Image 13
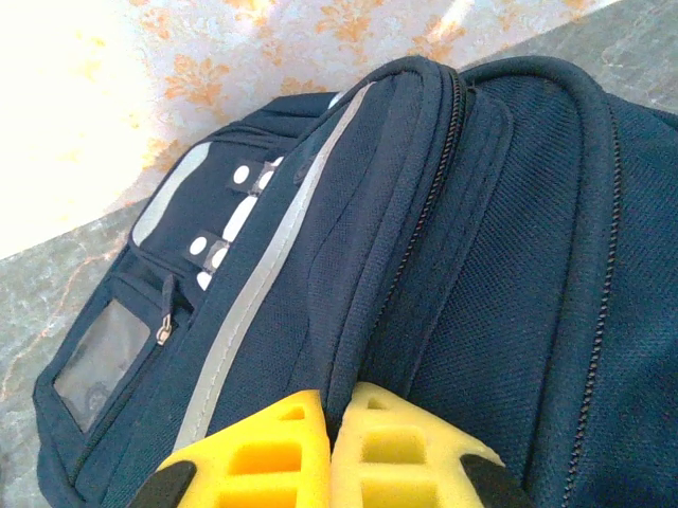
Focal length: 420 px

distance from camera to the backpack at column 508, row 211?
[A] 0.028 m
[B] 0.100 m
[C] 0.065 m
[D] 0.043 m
[B]
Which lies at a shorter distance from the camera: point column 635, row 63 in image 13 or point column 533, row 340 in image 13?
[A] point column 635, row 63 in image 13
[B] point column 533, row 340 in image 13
[B]
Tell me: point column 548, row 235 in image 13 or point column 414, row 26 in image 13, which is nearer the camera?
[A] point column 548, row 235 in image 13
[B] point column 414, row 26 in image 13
[A]
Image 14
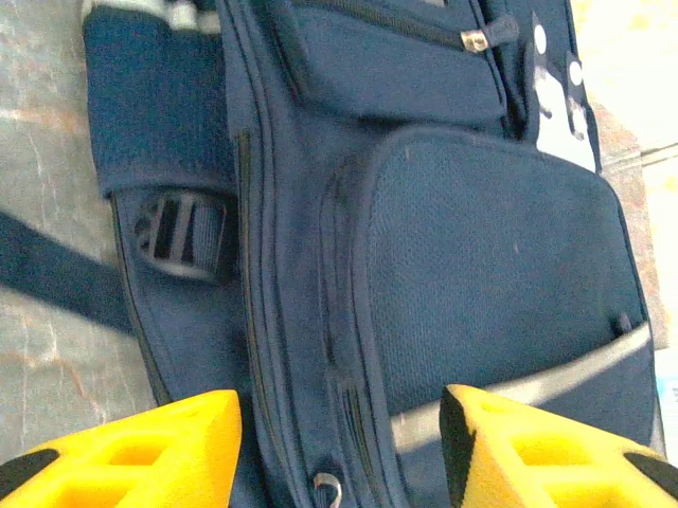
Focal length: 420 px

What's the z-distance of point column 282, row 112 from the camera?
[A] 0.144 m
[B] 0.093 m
[A]
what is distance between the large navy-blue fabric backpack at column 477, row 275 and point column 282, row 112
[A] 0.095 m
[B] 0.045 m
[A]
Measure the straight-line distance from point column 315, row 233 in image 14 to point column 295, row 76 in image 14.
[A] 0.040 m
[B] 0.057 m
[B]
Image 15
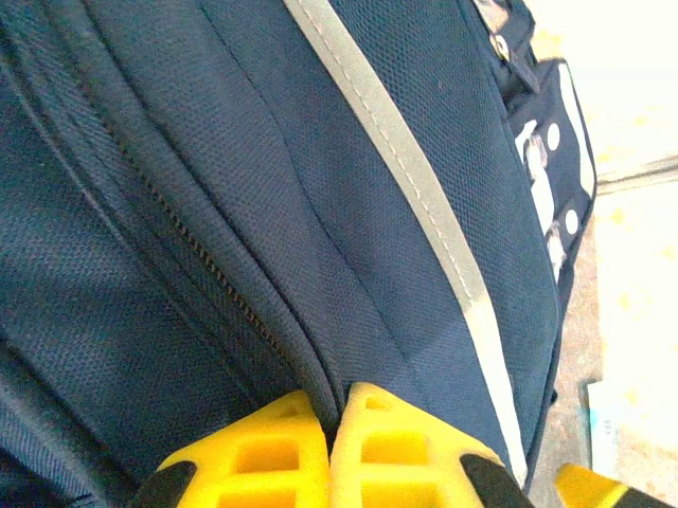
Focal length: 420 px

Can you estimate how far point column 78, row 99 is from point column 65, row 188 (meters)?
0.015 m.
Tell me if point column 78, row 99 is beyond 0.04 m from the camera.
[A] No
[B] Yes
[B]
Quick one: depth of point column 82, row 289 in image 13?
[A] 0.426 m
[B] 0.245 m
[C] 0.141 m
[A]
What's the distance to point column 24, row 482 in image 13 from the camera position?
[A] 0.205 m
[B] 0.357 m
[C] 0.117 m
[B]
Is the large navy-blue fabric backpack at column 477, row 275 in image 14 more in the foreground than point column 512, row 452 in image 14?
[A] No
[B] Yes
[A]
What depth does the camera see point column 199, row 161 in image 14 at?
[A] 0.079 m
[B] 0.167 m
[B]
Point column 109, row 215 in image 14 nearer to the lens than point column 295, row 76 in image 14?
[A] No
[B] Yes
[A]
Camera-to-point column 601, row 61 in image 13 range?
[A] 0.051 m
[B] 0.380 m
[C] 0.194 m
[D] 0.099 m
[B]
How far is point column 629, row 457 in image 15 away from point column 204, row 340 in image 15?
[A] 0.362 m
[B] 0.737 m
[B]
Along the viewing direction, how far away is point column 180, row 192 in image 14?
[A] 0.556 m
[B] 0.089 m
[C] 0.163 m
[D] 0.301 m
[C]
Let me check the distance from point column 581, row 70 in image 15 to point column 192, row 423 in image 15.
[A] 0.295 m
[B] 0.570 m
[B]
